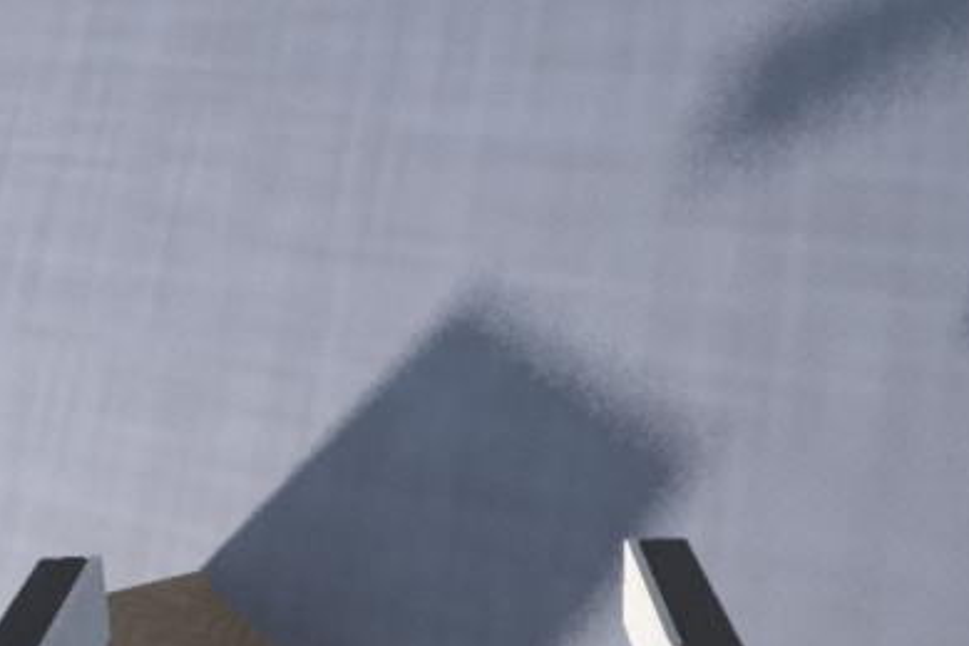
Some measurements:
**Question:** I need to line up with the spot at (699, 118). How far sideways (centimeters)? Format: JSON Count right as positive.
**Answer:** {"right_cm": 6.3}

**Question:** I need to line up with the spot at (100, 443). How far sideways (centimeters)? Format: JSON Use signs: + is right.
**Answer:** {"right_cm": -6.3}

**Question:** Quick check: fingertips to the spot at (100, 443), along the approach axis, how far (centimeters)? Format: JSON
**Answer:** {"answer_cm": 8.0}

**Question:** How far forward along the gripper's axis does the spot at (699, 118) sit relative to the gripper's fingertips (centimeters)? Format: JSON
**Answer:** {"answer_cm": 6.3}

